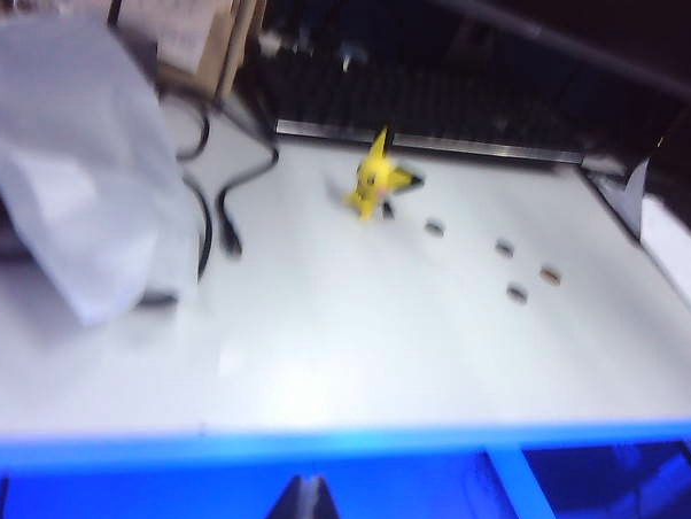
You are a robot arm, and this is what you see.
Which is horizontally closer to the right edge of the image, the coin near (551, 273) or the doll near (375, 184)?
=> the coin
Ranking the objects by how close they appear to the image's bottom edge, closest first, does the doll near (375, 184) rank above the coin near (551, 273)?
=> no
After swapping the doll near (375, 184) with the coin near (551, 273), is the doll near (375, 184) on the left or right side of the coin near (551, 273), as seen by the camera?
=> right
